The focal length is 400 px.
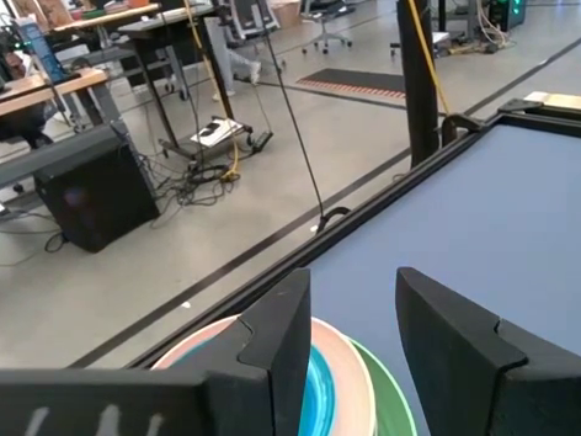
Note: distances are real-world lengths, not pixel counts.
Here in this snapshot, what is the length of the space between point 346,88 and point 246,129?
1.380 m

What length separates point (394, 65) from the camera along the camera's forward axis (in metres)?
4.047

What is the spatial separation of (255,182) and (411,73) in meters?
1.347

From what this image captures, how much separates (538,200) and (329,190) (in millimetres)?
1812

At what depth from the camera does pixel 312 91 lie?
154.61 inches

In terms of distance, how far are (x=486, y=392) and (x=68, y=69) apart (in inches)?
102.83

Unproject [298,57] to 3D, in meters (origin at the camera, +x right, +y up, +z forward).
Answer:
(0.109, 2.041, 5.071)

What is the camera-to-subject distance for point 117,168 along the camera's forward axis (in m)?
2.196

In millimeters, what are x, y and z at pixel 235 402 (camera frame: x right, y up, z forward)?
(-6, -20, 43)

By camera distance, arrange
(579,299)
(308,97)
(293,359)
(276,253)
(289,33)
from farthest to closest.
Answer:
(289,33), (308,97), (276,253), (579,299), (293,359)

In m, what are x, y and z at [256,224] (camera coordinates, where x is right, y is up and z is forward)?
(-0.180, -0.037, 2.184)

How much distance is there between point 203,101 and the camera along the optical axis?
3.631 m

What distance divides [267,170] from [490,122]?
2040 millimetres

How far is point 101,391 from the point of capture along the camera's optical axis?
36 millimetres

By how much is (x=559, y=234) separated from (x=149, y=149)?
308.5 centimetres

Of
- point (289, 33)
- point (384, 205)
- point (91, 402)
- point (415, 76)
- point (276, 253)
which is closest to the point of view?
point (91, 402)

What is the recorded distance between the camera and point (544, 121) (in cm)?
68.6

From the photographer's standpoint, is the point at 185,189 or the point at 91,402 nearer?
the point at 91,402

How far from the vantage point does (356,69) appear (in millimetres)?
4267

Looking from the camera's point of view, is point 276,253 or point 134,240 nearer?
point 276,253

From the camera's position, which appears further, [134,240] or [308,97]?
[308,97]

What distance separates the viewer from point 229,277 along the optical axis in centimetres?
187.3

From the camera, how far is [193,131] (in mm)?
3118
